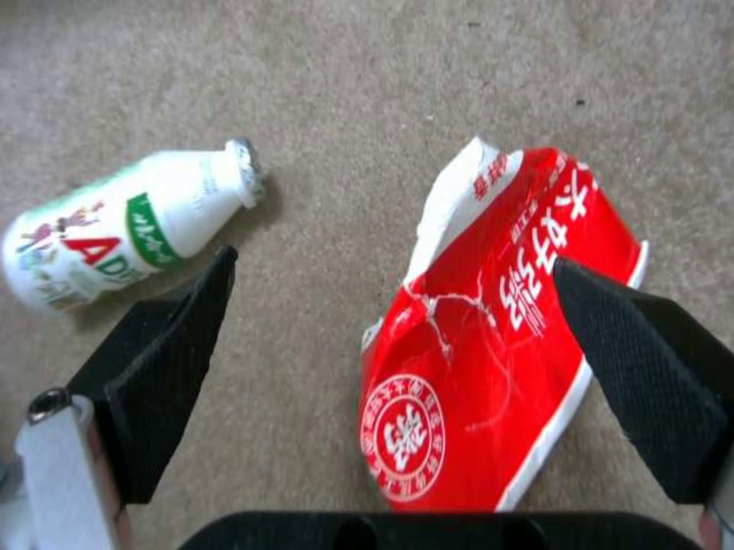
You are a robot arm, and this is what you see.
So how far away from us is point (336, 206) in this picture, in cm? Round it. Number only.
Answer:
25
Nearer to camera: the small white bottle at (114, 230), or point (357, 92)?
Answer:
small white bottle at (114, 230)
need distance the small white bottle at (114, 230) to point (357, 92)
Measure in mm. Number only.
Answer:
170
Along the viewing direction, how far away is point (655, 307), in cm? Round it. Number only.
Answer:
9
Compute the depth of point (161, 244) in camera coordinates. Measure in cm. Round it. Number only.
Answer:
22
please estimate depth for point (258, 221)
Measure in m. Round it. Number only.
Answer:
0.25
